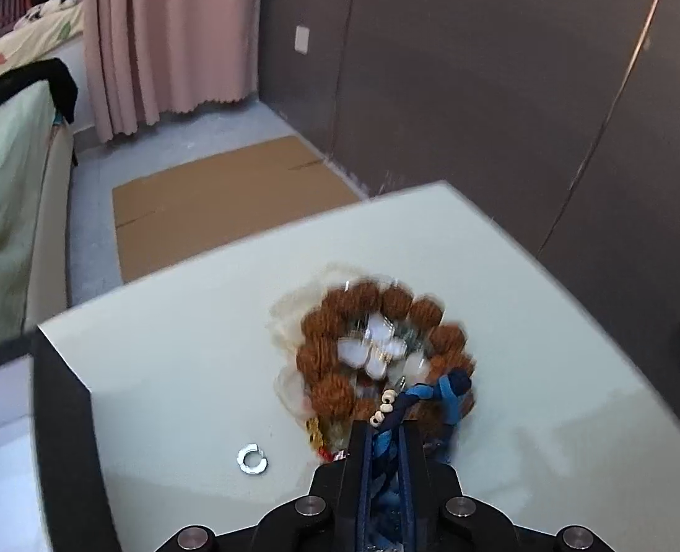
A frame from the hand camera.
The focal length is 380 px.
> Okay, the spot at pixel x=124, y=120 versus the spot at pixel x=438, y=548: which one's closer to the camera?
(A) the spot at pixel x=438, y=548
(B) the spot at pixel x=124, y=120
A
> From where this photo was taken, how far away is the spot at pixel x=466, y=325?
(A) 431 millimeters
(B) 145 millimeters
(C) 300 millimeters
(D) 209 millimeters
D
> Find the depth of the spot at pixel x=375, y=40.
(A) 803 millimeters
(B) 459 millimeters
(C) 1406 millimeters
A
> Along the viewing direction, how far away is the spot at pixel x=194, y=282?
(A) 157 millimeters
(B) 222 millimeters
B
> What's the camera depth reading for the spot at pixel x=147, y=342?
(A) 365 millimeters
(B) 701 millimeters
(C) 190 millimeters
C
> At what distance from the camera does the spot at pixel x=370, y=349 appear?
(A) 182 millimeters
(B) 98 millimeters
A
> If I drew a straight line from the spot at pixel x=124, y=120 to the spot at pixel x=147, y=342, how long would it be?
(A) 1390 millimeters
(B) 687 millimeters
A
